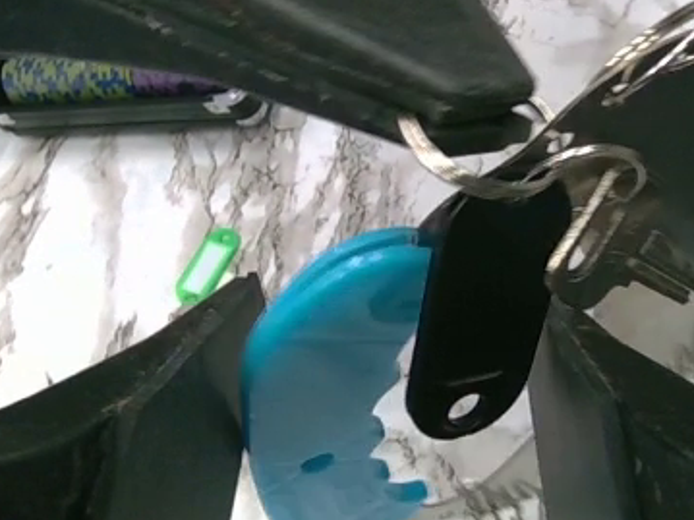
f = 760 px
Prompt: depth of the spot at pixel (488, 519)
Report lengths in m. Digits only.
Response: 0.316

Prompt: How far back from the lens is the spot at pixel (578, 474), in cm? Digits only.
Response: 10.2

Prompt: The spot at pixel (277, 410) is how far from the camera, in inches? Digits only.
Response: 5.1

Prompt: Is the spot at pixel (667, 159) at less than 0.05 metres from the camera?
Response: Nope.

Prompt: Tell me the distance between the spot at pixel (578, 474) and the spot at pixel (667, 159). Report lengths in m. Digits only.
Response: 0.046

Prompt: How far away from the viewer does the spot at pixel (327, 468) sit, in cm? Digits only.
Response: 15.0

